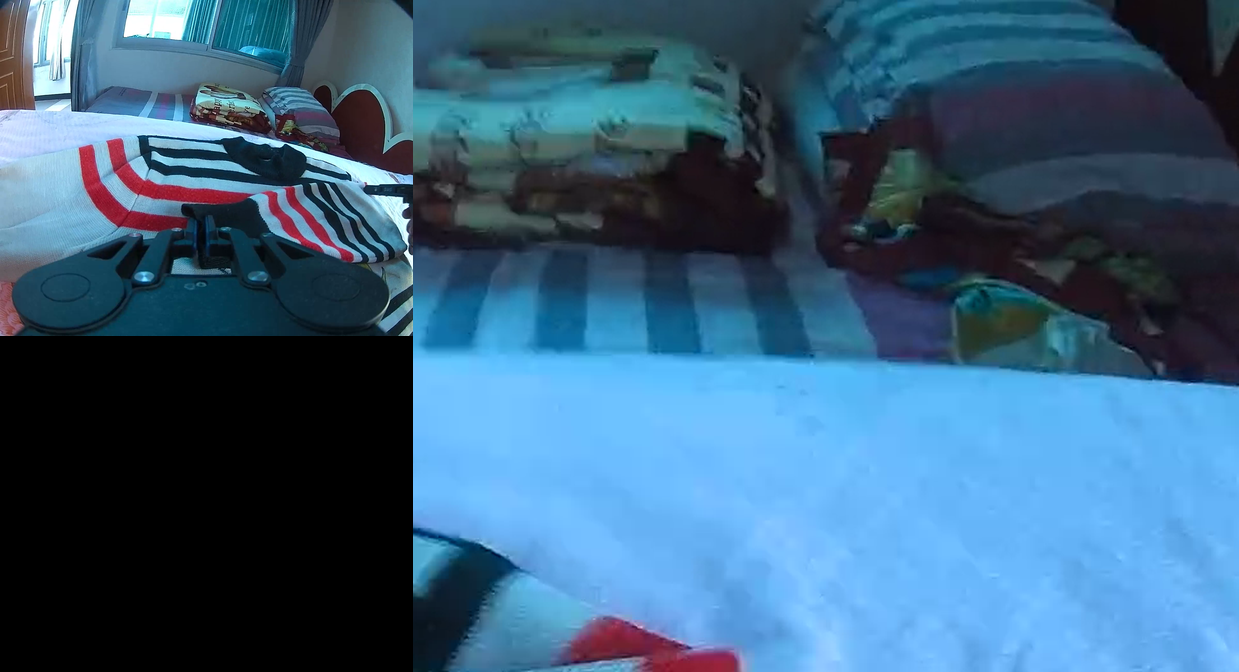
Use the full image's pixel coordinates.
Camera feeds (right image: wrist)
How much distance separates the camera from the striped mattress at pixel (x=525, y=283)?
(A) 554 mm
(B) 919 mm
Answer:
B
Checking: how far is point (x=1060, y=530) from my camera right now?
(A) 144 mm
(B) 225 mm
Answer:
B
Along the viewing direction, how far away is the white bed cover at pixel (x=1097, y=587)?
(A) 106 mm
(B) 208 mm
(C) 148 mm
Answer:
B
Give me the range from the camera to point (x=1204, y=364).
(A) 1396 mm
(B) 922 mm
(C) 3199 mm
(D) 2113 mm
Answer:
B
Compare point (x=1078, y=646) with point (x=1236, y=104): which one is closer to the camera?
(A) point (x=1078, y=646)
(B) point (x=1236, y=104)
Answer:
A
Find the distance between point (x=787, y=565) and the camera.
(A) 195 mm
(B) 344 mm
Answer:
A
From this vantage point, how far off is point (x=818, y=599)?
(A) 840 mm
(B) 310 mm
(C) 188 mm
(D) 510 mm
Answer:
C
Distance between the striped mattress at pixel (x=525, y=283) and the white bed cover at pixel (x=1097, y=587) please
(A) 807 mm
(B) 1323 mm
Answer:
A
